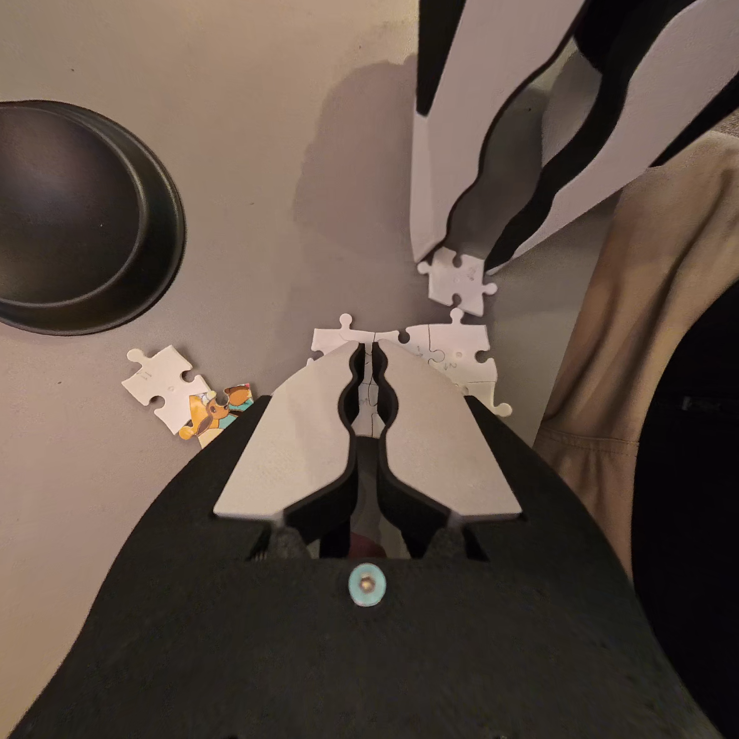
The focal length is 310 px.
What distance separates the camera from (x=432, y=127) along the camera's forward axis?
8.9cm

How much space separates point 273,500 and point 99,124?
0.158 meters

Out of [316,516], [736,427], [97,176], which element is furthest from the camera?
[736,427]

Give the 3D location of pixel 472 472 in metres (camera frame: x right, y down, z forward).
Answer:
(0.024, 0.024, 0.071)

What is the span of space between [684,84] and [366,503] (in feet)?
0.573

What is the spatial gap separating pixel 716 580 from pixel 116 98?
33.0cm

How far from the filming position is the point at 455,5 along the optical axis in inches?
2.68

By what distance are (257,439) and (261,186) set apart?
0.381ft

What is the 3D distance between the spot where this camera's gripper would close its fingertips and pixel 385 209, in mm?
66

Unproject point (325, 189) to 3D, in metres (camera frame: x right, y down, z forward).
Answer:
(-0.020, -0.083, 0.142)

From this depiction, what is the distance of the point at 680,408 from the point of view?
0.542ft

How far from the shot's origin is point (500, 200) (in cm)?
15.5

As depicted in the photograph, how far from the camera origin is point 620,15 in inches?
3.41

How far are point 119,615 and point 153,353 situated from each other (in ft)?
0.361

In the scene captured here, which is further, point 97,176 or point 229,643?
point 97,176

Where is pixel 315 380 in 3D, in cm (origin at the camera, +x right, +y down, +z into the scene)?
(-1.7, 0.3, 10.1)

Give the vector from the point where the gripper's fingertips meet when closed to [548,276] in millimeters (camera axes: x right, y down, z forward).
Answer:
(93, -38, 18)

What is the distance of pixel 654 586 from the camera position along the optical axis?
16.3 cm

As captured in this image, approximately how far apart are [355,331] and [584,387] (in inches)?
6.62

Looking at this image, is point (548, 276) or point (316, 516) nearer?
point (316, 516)

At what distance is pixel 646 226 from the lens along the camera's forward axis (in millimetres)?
198

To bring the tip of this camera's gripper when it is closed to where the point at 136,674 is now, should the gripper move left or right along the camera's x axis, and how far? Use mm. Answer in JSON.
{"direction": "left", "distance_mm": 31}

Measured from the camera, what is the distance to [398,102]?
0.146 m

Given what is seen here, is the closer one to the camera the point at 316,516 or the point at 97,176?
the point at 316,516

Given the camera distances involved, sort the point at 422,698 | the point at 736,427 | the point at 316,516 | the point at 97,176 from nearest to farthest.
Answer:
the point at 422,698, the point at 316,516, the point at 97,176, the point at 736,427

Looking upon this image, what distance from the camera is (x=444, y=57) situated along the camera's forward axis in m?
0.076

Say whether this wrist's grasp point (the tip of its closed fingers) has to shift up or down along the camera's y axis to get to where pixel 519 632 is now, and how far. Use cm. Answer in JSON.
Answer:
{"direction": "down", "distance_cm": 4.8}
